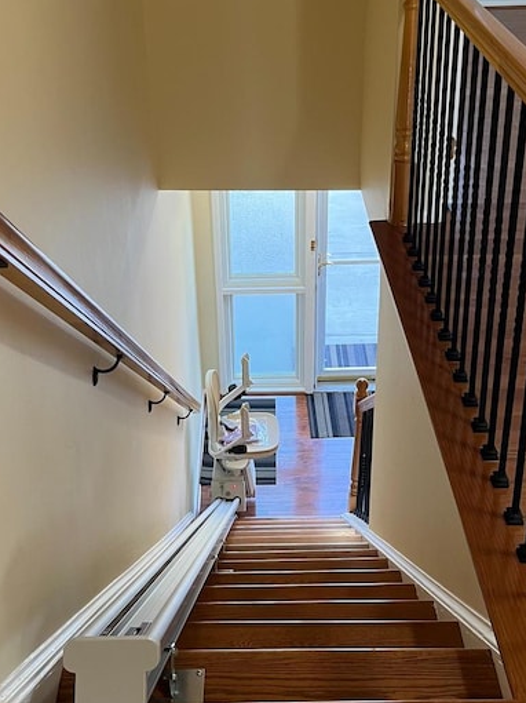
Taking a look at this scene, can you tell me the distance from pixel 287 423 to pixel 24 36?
19.1 feet

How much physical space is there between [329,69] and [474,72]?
1947 millimetres

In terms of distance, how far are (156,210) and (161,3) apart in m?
1.09

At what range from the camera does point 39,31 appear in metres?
1.93

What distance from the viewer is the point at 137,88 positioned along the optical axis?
3469mm

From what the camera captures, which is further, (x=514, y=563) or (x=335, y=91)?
(x=335, y=91)

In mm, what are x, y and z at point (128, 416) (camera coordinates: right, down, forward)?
(-520, 247, 3177)

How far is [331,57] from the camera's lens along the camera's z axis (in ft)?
12.3

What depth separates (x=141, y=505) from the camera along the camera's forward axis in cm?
349

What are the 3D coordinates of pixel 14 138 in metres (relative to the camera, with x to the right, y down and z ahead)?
(-0.54, -0.46, 1.71)

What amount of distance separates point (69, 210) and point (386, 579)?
181 cm

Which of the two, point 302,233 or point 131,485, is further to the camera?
point 302,233

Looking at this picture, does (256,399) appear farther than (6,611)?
Yes

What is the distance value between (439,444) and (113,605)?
0.97 meters

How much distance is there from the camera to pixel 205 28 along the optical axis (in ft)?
11.9

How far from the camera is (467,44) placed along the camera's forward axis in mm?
2049

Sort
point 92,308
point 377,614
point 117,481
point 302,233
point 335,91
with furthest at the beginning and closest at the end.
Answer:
point 302,233 > point 335,91 > point 117,481 > point 377,614 > point 92,308

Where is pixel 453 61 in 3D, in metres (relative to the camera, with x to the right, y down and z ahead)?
(0.54, -0.82, 2.22)

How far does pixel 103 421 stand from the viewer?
2664 millimetres

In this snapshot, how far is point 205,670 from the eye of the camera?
1917 mm

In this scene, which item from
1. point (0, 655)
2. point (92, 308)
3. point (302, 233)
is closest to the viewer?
point (0, 655)

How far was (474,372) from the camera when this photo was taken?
2205mm

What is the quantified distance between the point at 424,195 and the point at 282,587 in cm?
146
